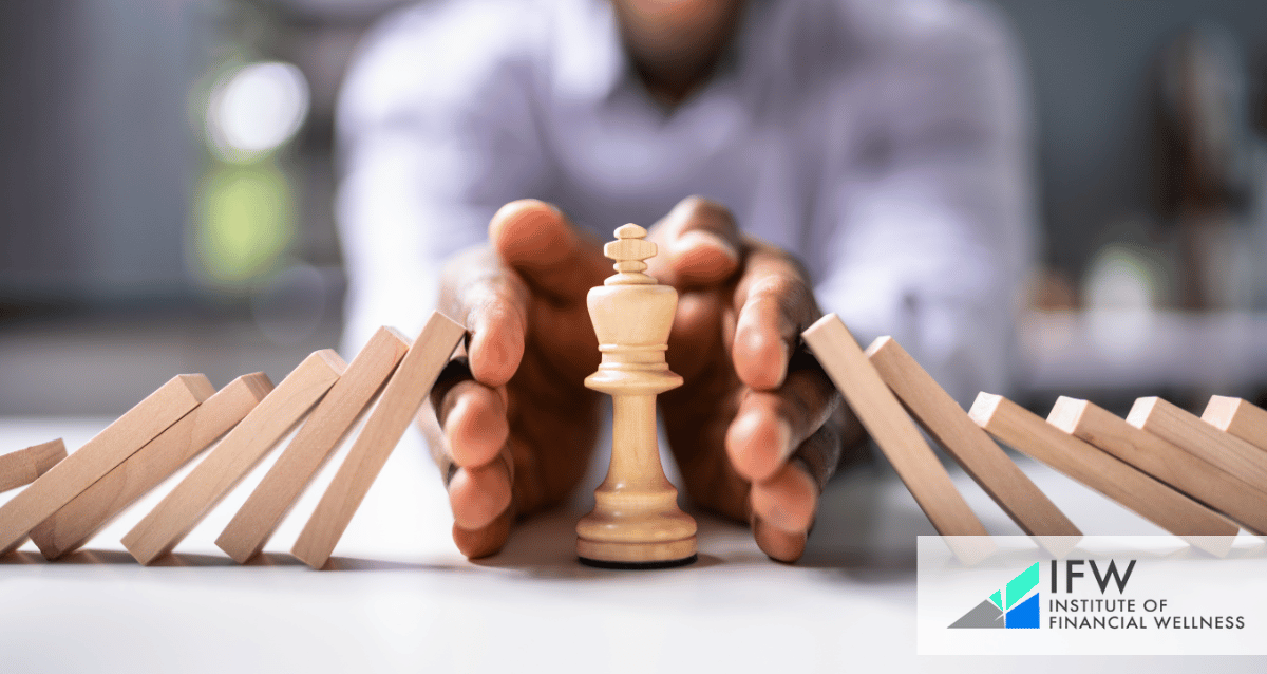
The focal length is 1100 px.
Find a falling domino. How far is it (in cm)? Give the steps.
Location: (1102, 474)
Edge pixels: (974, 403), (1229, 542)
Apparent span = sqrt((1229 - 974)**2 + (542 - 403)**2) = 290 px
Physical span ~ 7.8 cm
Depth = focal length * physical span / apparent span = 1100 * 7.8 / 290 = 29.6 cm
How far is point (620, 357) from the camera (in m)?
0.31
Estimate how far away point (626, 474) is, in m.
0.31
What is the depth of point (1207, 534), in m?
0.30
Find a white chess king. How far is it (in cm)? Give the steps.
Location: (632, 392)
Edge pixels: (629, 224), (638, 566)
Apparent span = sqrt((638 - 629)**2 + (566 - 224)**2) = 342 px
Physical span ~ 9.4 cm
Depth = focal length * physical span / apparent span = 1100 * 9.4 / 342 = 30.2 cm
